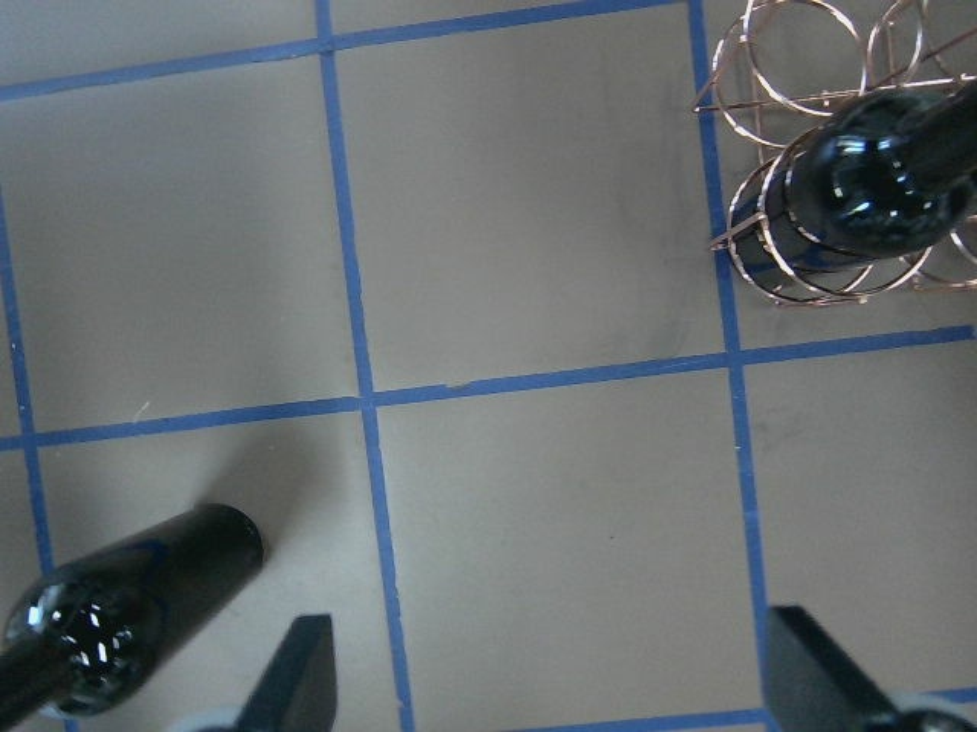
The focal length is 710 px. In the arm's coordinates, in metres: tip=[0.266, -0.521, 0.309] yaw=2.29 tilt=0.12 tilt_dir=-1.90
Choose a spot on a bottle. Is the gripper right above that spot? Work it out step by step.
Bottle: at (103, 618)
Spot straight below the gripper: (541, 458)
Error right in the picture ~ -0.203 m
Error up in the picture ~ -0.053 m
Picture right, in the arm's axes = (cos(yaw), sin(yaw)) = (cos(2.29), sin(2.29)) = (-0.659, 0.752)
Picture up, in the arm's axes = (-sin(yaw), cos(yaw)) = (-0.752, -0.659)
Move = error right * picture right + error up * picture up = -0.203 * (-0.659, 0.752) + (-0.053) * (-0.752, -0.659) = (0.174, -0.118) m
Goal = tip + move = (0.266, -0.521) + (0.174, -0.118) = (0.440, -0.639) m
Length of the move = sqrt(0.174**2 + (-0.118)**2) = 0.210 m
Lined up (within 0.02 m)? 0.210 >= 0.02, so no
